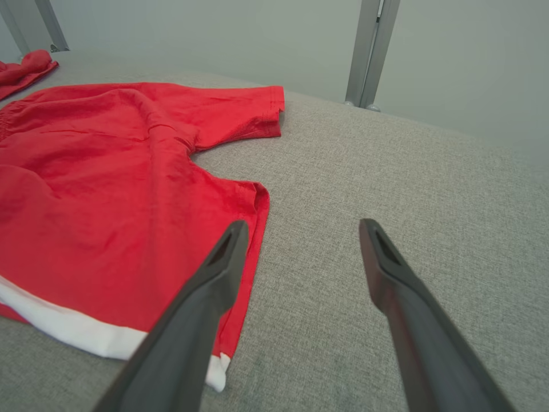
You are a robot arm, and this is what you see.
Tell me how far into the scene the spot at pixel column 235, row 130 sits, measured from the camera.
A) 13.9 cm
B) 28.2 cm

B)

Along the viewing direction, how far away is the spot at pixel column 168, row 135?
A) 13.4 cm
B) 25.8 cm

B)

Which one is farther, camera-wise: the spot at pixel column 54, row 272 or the spot at pixel column 385, row 355?
A) the spot at pixel column 385, row 355
B) the spot at pixel column 54, row 272

B)

I'm wondering how far the spot at pixel column 385, row 355 is from the spot at pixel column 168, row 135.
A) 23.9 cm
B) 34.3 cm

A)

the depth at the spot at pixel column 171, row 273?
A) 46.9 cm
B) 28.6 cm
C) 17.4 cm

C)

How far is the spot at pixel column 54, row 272 to the spot at pixel column 420, row 202?
A) 42.2 cm
B) 27.8 cm

B)

Range to the spot at pixel column 420, row 202?
A) 23.6 cm
B) 46.9 cm
C) 184.3 cm
D) 92.9 cm

A)

Depth of the spot at pixel column 258, row 108 from the viewer?
A) 46.6 cm
B) 29.6 cm

B)

